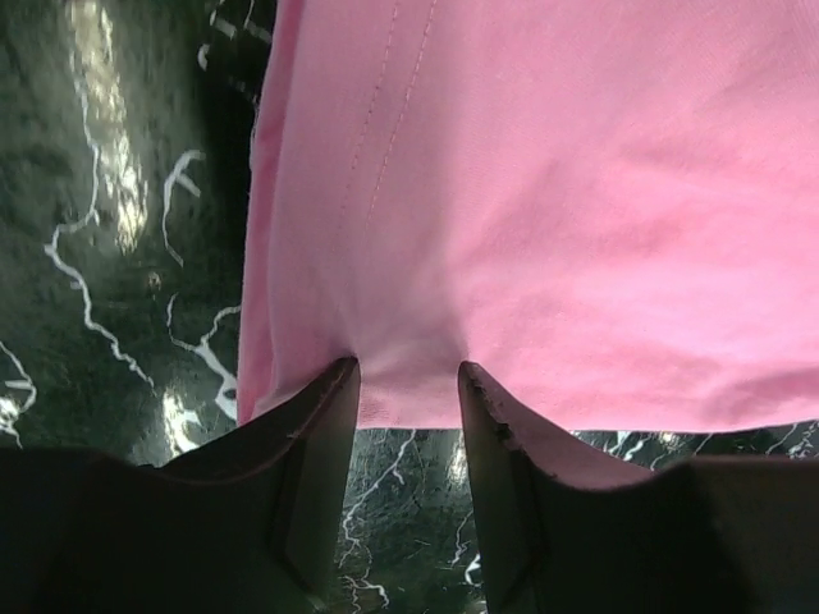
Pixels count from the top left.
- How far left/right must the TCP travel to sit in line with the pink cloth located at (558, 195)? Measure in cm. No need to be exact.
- Right 4 cm.
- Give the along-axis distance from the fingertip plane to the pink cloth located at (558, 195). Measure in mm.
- 33 mm.
